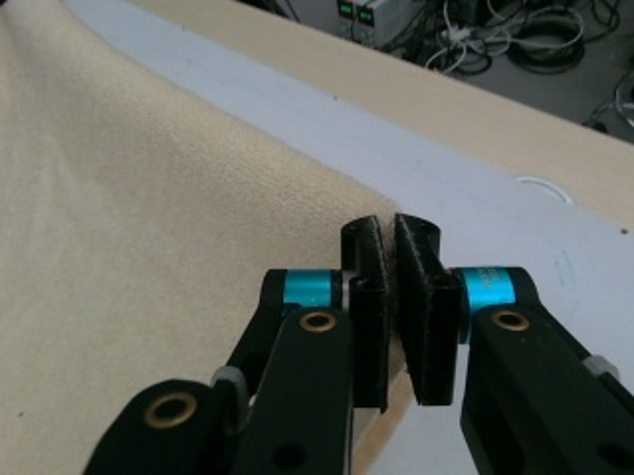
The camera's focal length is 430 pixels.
The range from the camera to point 308,226 is 17 cm.
In this image, the depth of point 280,123 is roughly 30 cm.
distance from point 280,123 to point 308,226 is roughly 15 cm
